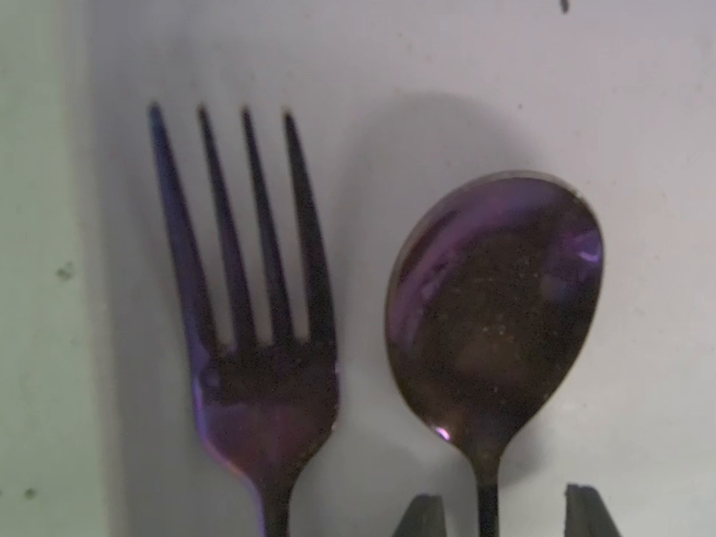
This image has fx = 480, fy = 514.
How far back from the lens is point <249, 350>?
about 9.0 cm
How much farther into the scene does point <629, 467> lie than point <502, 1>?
about 2.3 cm
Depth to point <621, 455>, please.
about 10.4 cm
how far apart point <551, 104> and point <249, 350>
about 7.0 cm
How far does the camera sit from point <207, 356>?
about 9.0 cm
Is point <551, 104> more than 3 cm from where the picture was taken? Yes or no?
yes
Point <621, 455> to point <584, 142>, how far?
about 6.9 cm
